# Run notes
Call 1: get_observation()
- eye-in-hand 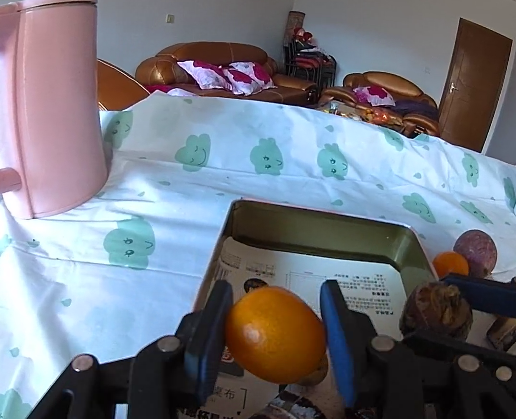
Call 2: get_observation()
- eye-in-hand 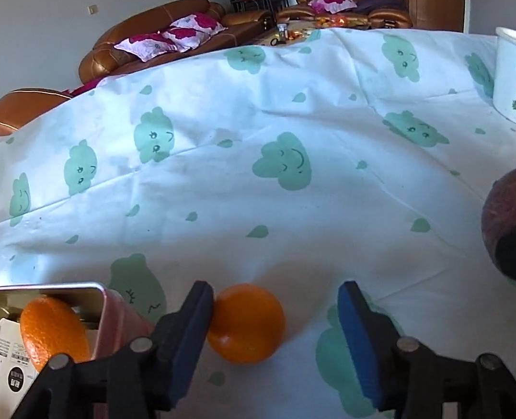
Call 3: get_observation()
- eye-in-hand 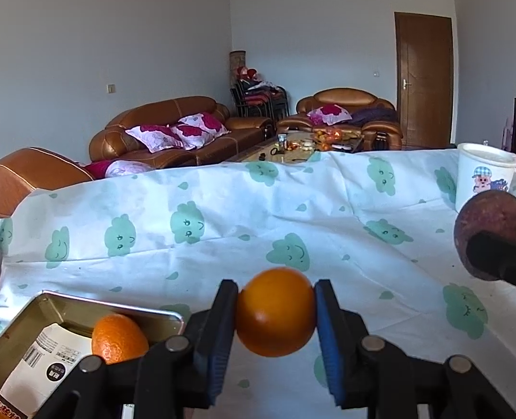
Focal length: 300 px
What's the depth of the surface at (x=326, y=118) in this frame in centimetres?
335.7 cm
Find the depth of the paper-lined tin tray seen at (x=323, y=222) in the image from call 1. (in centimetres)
22.8 cm
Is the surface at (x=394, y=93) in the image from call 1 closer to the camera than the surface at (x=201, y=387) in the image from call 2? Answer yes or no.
no
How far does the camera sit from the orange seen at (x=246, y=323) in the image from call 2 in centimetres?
10.8 cm
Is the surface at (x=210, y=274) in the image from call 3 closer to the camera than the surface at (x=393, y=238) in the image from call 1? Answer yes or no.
no
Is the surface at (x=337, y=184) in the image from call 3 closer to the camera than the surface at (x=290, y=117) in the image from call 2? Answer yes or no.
no
